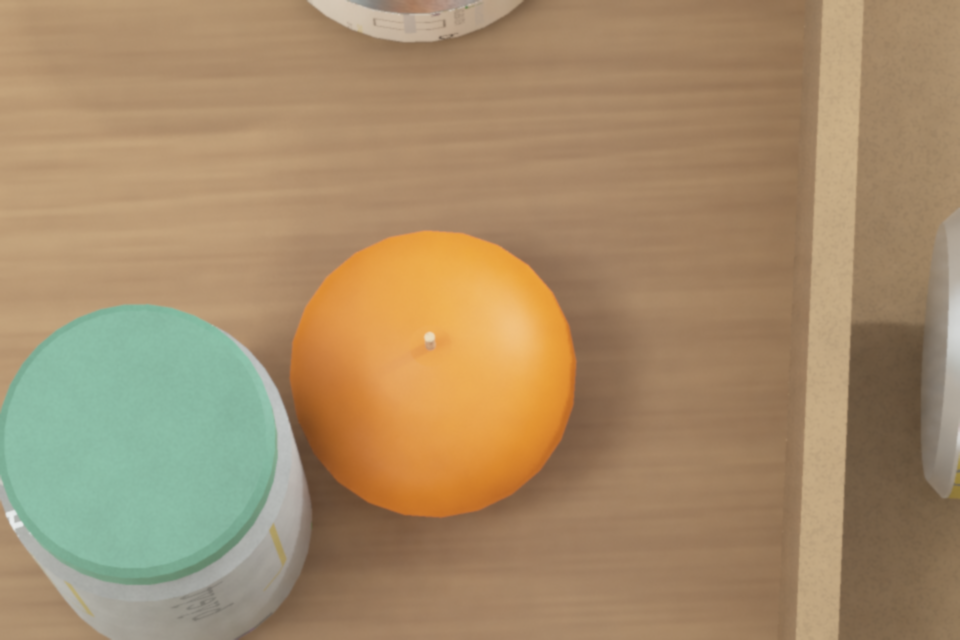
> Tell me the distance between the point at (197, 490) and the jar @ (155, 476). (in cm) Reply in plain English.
Measured in 3D, the distance from the point at (197, 490) to the jar @ (155, 476) is 1 centimetre.
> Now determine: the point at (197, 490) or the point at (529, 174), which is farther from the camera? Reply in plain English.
Comparing the point at (197, 490) with the point at (529, 174), the object at greater depth is the point at (529, 174).
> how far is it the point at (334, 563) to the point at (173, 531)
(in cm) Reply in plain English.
The distance of the point at (334, 563) from the point at (173, 531) is about 13 centimetres.
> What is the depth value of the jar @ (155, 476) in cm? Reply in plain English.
Looking through the camera, the jar @ (155, 476) is about 92 centimetres away.
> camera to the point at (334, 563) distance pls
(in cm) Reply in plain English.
Judging by eye, the point at (334, 563) is 103 centimetres from the camera.
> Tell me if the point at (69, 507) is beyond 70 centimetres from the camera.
yes
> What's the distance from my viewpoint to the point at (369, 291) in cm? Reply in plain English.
The distance from the camera to the point at (369, 291) comes out to 98 centimetres.
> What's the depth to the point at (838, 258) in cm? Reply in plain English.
The camera depth at the point at (838, 258) is 97 centimetres.
